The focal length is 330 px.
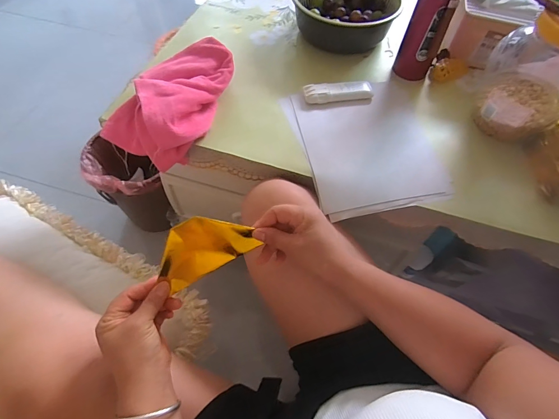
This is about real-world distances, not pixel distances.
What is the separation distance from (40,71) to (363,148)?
1.697 meters

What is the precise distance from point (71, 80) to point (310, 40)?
1.388m

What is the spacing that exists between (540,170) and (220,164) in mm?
505

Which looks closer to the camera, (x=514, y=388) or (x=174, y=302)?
(x=514, y=388)

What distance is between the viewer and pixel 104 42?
1.742 meters

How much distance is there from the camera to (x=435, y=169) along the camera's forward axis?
20.37 inches

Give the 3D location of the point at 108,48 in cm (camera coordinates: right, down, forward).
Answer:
(-91.0, -86.2, 173.0)

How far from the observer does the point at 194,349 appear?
575 millimetres

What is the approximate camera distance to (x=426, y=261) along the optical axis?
0.729m

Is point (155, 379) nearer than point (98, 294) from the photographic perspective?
Yes

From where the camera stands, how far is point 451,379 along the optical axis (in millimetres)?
368

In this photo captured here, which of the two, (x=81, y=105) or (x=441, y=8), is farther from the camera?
(x=81, y=105)

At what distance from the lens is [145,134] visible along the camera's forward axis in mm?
495

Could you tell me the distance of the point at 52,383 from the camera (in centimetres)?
39.1

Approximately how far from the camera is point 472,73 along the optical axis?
651mm

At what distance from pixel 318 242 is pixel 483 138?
386 millimetres

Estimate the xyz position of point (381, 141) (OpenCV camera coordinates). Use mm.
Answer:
(170, -114, 540)

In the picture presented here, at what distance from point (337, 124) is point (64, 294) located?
1.636 feet

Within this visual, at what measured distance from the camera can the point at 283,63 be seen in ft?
2.129

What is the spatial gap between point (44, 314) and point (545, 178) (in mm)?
738

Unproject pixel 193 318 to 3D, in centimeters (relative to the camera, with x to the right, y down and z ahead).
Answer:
(-14.4, 18.1, 57.6)

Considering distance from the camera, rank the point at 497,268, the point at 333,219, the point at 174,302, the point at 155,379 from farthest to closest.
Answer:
the point at 497,268
the point at 333,219
the point at 174,302
the point at 155,379

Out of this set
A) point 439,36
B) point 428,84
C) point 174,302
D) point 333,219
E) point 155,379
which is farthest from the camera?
point 428,84
